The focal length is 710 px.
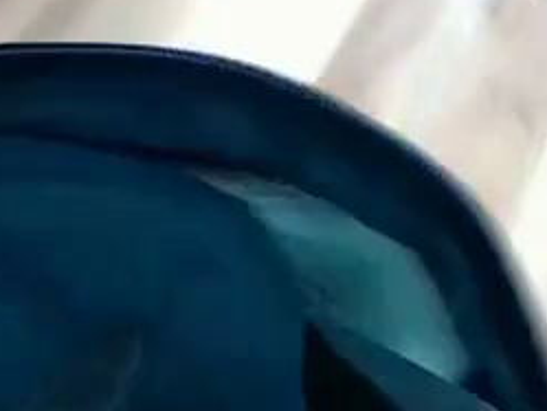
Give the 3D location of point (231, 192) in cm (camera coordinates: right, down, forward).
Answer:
(-0.8, -0.2, 13.1)

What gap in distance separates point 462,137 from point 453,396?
19.9 centimetres

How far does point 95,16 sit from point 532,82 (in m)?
0.171

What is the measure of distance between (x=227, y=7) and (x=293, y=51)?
27 millimetres

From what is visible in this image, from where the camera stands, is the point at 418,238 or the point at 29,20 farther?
the point at 29,20

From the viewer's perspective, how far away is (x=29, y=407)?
70 mm

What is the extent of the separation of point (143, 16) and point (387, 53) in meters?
0.091

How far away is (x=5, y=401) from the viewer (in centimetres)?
10.8

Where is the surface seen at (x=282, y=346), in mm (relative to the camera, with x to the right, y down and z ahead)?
(1, 25, 125)

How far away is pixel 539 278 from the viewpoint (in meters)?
0.258

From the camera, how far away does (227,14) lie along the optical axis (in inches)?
9.67

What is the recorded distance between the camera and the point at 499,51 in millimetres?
294

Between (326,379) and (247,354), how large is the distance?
0.096ft

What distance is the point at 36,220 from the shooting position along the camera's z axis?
0.116 m

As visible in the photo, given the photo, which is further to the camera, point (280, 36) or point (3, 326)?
point (280, 36)

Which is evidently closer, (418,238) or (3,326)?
(3,326)

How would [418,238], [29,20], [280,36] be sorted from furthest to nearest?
[280,36], [29,20], [418,238]

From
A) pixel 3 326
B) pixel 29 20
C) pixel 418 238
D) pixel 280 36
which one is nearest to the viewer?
pixel 3 326

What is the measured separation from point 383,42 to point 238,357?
0.177m

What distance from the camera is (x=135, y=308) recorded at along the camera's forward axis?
4.65 inches

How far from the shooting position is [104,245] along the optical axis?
119 mm

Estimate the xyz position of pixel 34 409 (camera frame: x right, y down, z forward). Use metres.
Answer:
(-0.025, 0.021, 0.070)

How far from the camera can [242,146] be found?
0.133 metres
